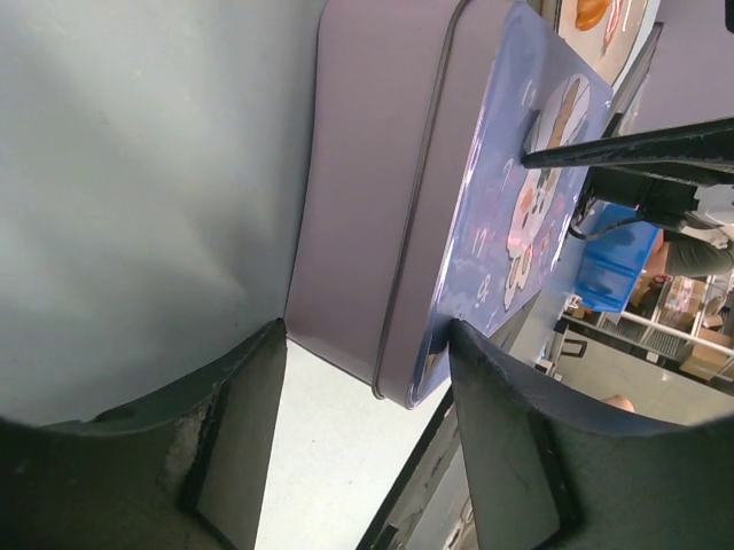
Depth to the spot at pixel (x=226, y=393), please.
It's 9.1 centimetres away.
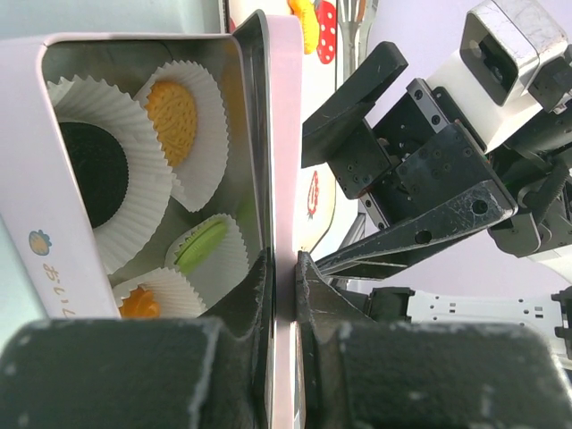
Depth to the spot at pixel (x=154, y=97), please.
It's 17.1 centimetres away.
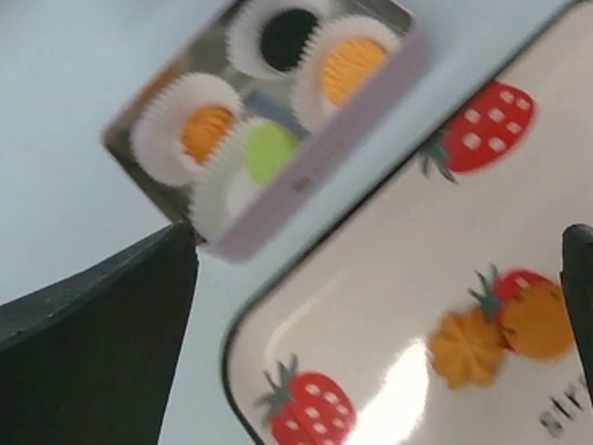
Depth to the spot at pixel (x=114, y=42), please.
It's 49.5 centimetres away.
